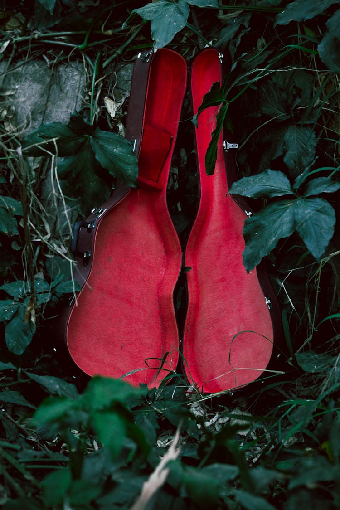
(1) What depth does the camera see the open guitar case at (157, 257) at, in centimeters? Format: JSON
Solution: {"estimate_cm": 228.4}
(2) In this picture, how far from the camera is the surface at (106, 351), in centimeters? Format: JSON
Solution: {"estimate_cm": 216.0}
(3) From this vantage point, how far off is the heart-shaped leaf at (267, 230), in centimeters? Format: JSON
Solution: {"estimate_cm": 191.6}
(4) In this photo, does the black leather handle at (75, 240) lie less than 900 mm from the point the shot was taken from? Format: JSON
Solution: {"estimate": false}
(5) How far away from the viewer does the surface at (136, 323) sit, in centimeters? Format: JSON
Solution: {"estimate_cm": 221.3}
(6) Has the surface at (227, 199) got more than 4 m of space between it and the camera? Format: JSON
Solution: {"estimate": false}
